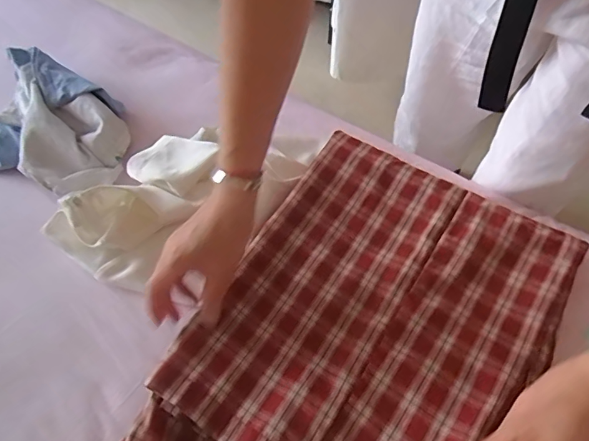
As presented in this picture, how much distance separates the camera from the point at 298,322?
460 millimetres

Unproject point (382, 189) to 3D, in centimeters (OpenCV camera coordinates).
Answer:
(11.1, -4.0, 54.2)

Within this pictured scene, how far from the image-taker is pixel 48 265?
0.51m

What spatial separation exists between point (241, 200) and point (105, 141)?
0.29 metres

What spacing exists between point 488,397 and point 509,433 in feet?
0.21

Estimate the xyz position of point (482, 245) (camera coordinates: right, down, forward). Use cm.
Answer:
(21.7, 2.8, 49.6)

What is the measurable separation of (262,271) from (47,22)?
63.0 cm

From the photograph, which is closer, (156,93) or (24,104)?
(24,104)

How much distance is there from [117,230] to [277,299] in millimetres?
200

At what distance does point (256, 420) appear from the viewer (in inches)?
15.53

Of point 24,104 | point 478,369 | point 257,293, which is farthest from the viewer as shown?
point 24,104

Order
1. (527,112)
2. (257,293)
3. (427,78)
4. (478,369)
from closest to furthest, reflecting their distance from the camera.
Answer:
(478,369) < (257,293) < (527,112) < (427,78)

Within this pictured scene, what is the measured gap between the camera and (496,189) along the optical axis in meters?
0.58

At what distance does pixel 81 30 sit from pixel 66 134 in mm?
292

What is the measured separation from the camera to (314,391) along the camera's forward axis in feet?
1.35

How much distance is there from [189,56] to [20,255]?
0.41m

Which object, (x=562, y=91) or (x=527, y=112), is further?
(x=527, y=112)

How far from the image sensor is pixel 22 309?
1.574ft

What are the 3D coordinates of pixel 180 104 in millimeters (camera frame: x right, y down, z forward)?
(-176, -179, 671)

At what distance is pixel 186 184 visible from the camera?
20.64 inches

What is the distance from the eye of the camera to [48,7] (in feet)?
2.62

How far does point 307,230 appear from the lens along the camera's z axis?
515 millimetres

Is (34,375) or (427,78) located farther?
(427,78)
